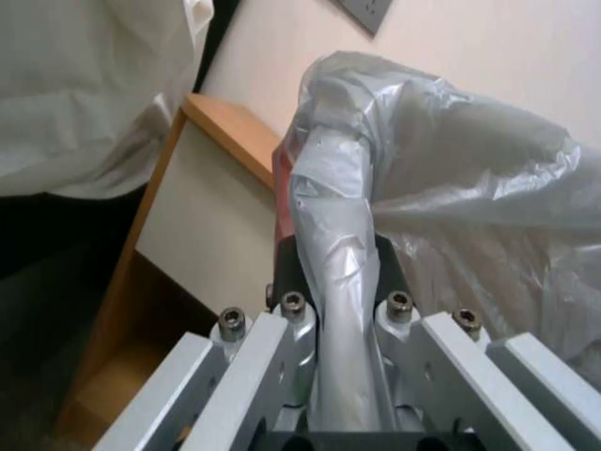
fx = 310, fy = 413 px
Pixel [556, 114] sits 0.642 meters from the camera.
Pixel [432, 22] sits 0.615 meters from the camera.
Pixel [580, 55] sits 0.621 meters from the camera.
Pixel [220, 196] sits 0.355 meters from the camera.
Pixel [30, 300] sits 0.510 meters from the camera.
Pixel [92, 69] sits 0.192 meters from the camera.
